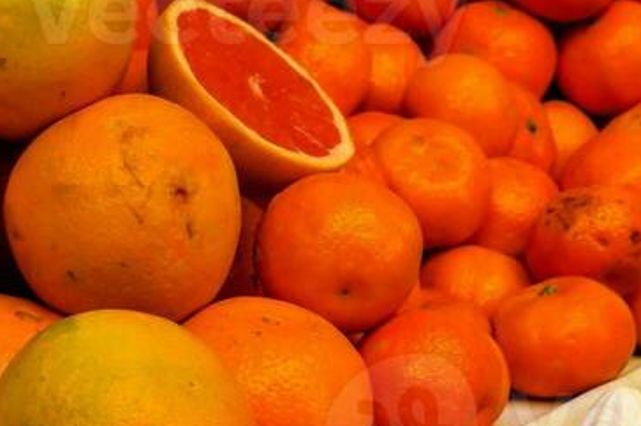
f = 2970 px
distance from camera to the halved grapefruit near column 247, row 95: 1050 mm
object length the halved grapefruit near column 247, row 95: 83 mm
